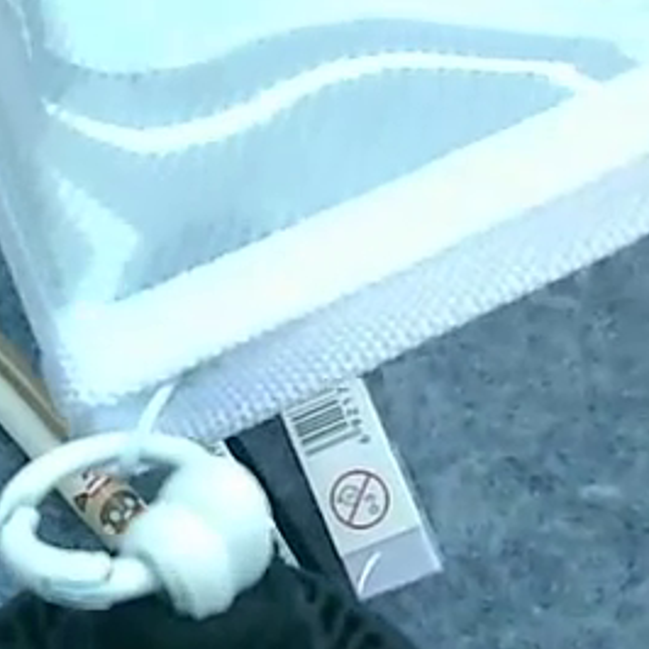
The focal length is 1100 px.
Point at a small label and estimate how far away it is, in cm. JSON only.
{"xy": [381, 535], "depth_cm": 18.8}
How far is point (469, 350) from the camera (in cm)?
20.2
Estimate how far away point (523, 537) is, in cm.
19.9
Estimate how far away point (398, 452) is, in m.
0.202
